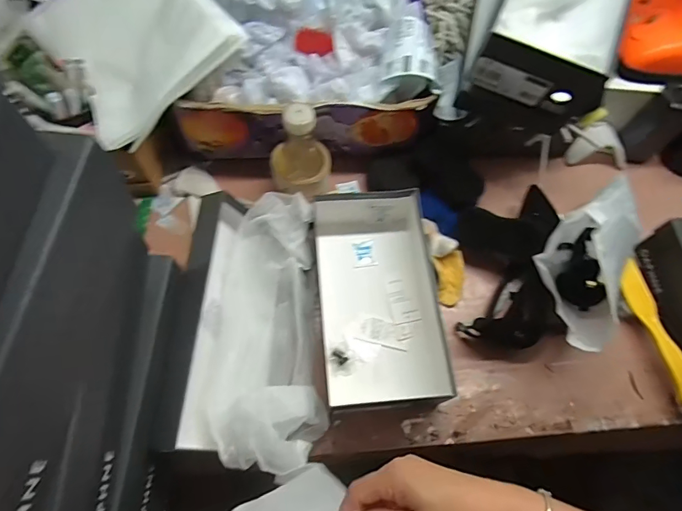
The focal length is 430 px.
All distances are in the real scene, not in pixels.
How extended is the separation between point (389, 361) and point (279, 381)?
15.5cm

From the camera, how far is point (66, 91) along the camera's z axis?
61.6 centimetres

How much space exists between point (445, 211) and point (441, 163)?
0.076 meters

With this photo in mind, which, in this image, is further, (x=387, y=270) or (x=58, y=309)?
(x=387, y=270)

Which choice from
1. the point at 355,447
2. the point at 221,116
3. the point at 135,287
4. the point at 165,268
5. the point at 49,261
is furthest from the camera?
the point at 221,116

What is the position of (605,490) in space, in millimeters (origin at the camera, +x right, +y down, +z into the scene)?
(626, 556, 1031)

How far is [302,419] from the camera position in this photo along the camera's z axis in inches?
20.61

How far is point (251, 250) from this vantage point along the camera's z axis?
59.2 cm

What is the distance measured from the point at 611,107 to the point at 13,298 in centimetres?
87.6

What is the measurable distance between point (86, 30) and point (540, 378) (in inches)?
35.35

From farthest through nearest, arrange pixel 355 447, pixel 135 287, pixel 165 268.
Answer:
pixel 355 447
pixel 165 268
pixel 135 287

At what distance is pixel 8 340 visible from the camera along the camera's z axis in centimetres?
24.7

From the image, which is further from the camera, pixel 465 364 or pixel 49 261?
pixel 465 364

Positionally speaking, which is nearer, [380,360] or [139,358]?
[139,358]

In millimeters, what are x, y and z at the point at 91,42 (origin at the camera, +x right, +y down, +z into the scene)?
(-416, -356, 724)

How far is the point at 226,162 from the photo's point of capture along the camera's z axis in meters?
0.747

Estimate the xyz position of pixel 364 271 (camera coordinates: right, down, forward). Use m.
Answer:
(0.037, 0.025, 0.678)

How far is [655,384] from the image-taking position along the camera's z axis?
0.617 metres

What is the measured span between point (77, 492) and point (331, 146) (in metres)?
0.557

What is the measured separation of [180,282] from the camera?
51.3 centimetres

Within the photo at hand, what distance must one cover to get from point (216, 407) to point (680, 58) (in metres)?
0.867

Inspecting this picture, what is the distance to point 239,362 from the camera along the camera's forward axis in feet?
1.846

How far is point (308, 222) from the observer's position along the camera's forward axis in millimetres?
619
